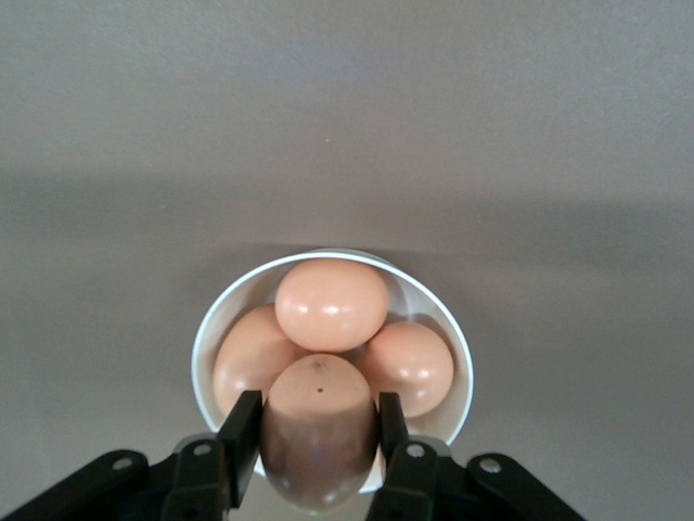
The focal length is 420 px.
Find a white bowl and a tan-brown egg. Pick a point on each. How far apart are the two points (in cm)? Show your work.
White bowl: pixel (413, 303), depth: about 18.8 cm
Tan-brown egg: pixel (406, 360), depth: about 17.3 cm
Gap across the image: about 2.3 cm
Depth gap = 18.8 - 17.3 = 1.5 cm
Distance = sqrt(gap across the image^2 + depth gap^2) = sqrt(2.3^2 + 1.5^2) = 2.7 cm
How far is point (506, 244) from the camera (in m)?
0.200
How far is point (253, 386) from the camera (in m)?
0.174
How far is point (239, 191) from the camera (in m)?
0.198
